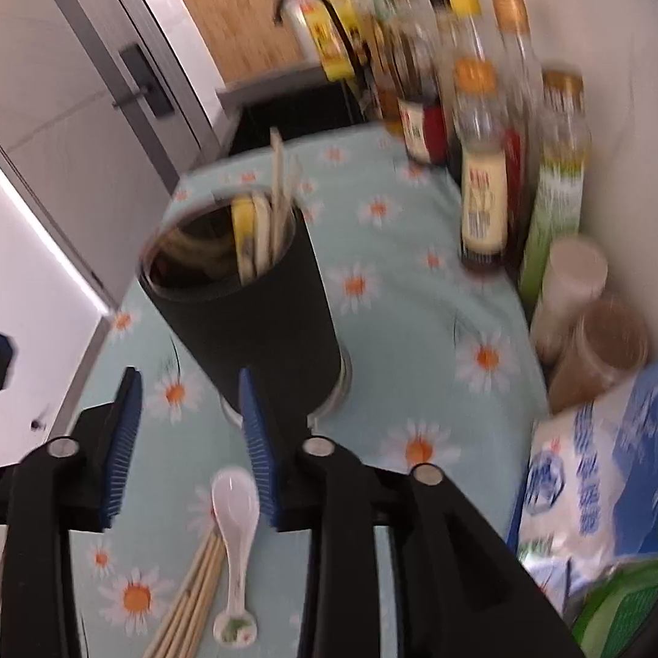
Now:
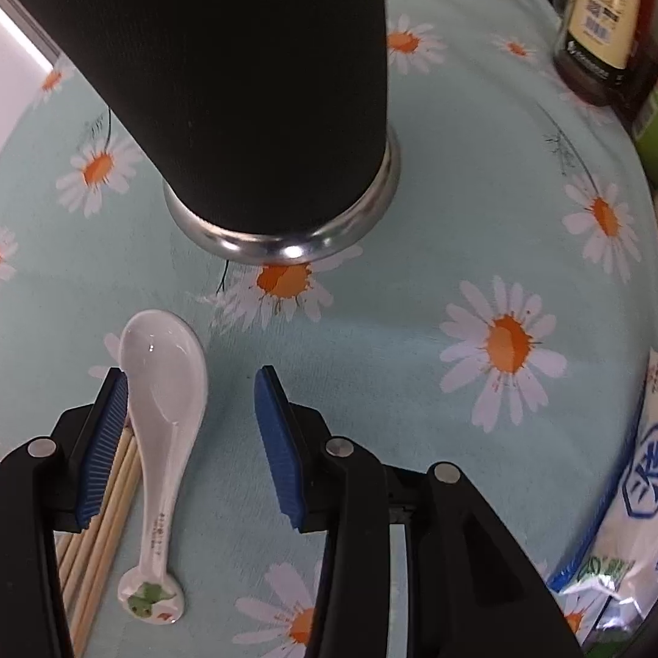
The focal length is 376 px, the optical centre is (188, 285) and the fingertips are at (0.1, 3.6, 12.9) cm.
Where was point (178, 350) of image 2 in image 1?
[241, 485]
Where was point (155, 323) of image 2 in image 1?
[232, 474]
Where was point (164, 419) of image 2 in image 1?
[237, 524]
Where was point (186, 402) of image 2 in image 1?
[249, 513]
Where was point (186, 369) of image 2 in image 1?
[246, 495]
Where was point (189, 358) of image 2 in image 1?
[247, 489]
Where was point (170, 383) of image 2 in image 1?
[238, 504]
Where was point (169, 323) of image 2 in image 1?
[239, 473]
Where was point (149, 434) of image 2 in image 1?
[229, 534]
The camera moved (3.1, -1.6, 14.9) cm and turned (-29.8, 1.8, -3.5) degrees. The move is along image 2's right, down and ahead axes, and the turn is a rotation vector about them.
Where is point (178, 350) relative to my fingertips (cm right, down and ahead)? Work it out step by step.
In image 1: (241, 485)
Lens distortion: too large to triangulate
Depth by eye ≈ 13.6 cm
Right of the camera = (x - centre x) * depth / focal length = (178 - 188) * 13.6 / 376 = -0.4 cm
Down from the camera = (y - centre y) * depth / focal length = (350 - 285) * 13.6 / 376 = 2.4 cm
Offset = (right, down, depth) - fingertips = (-0.4, 2.4, 13.6) - (0.1, 3.6, 12.9) = (-0.5, -1.2, 0.7) cm
Between the fingers? maybe
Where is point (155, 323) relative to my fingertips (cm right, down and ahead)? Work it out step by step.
In image 1: (232, 474)
Lens distortion: too large to triangulate
Depth by eye ≈ 13.6 cm
Right of the camera = (x - centre x) * depth / focal length = (155 - 188) * 13.6 / 376 = -1.2 cm
Down from the camera = (y - centre y) * depth / focal length = (323 - 285) * 13.6 / 376 = 1.4 cm
Offset = (right, down, depth) - fingertips = (-1.2, 1.4, 13.6) - (0.1, 3.6, 12.9) = (-1.3, -2.2, 0.7) cm
Between the fingers? no
